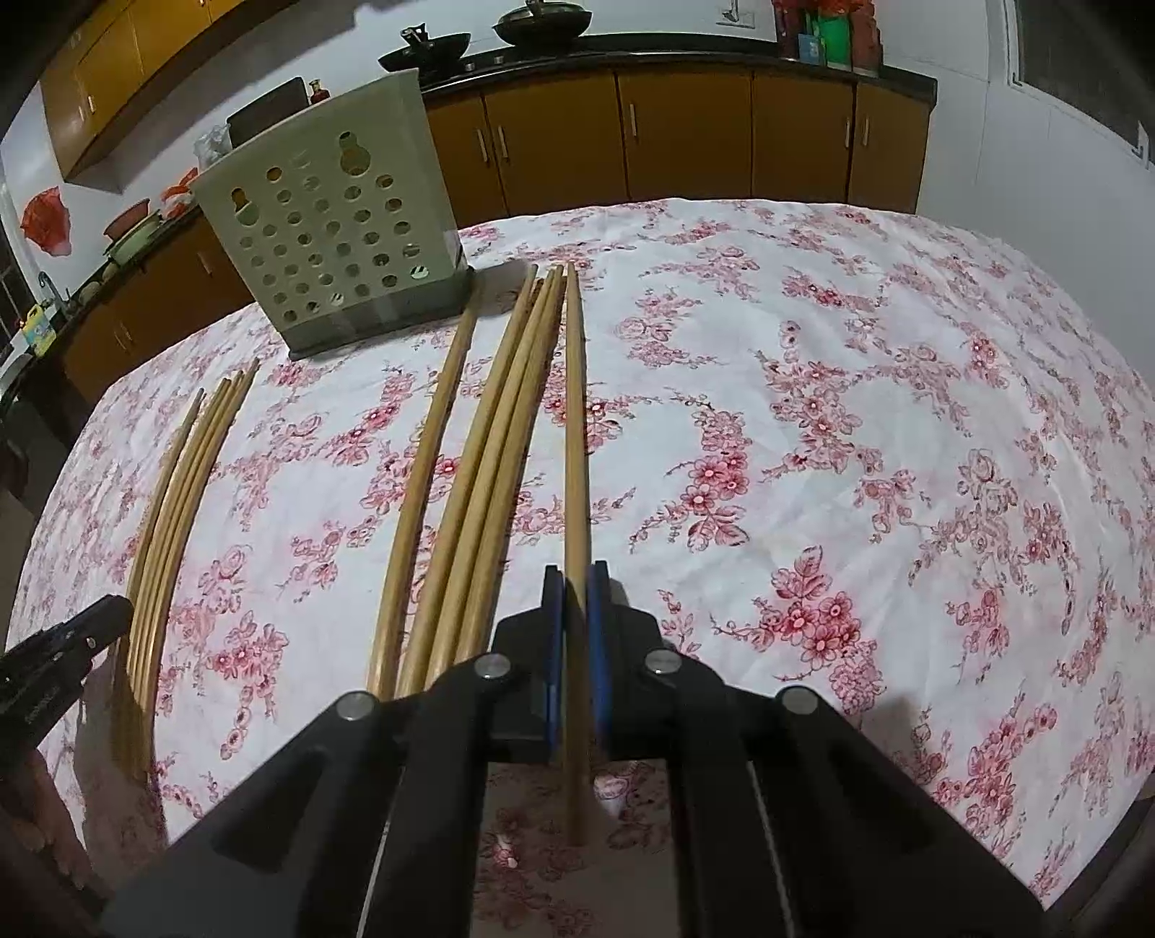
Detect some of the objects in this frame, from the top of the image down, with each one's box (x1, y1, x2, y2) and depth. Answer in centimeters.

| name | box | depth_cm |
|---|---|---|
| wooden cabinet | [618, 69, 751, 201] | 101.4 |
| wooden cabinet | [484, 71, 627, 215] | 103.9 |
| wooden cabinet | [427, 96, 507, 227] | 99.5 |

